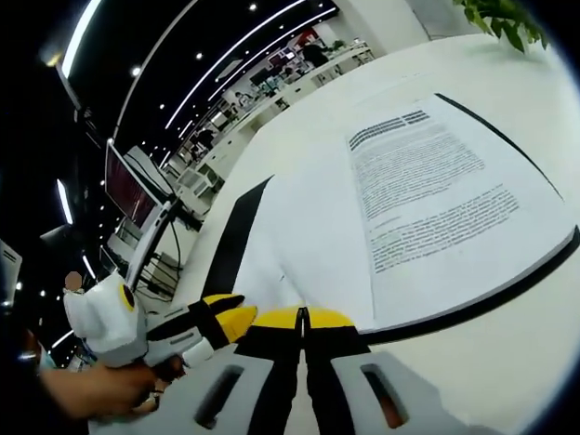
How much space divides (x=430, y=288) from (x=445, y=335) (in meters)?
0.035

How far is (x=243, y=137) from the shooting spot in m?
2.442

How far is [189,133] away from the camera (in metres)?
5.003

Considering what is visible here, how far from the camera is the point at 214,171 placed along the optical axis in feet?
9.931

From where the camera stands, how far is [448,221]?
10.9 centimetres

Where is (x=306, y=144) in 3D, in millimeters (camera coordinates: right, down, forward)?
(34, -159, 407)

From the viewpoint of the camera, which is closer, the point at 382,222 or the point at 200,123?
the point at 382,222

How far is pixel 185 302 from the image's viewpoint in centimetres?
33.7

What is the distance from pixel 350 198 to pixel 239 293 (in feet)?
0.583

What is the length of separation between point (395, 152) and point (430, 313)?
0.175 meters

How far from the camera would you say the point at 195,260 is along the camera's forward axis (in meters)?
0.425

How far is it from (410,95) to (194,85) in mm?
5821

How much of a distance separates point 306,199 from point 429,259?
0.176 meters

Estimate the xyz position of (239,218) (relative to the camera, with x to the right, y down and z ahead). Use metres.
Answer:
(-0.102, 0.002, 0.386)

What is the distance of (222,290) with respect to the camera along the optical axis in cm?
26.8

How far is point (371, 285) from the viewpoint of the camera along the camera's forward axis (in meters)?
0.126

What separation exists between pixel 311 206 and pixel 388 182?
0.317ft

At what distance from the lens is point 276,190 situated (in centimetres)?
34.6

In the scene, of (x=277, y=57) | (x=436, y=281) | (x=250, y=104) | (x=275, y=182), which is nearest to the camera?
(x=436, y=281)

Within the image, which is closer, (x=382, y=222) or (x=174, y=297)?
(x=382, y=222)

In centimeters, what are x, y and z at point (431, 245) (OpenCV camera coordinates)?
(9.8, 1.9, 11.0)

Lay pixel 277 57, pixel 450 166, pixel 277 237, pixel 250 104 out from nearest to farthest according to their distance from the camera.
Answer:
pixel 450 166 → pixel 277 237 → pixel 277 57 → pixel 250 104

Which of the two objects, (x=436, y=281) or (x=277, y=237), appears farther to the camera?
(x=277, y=237)
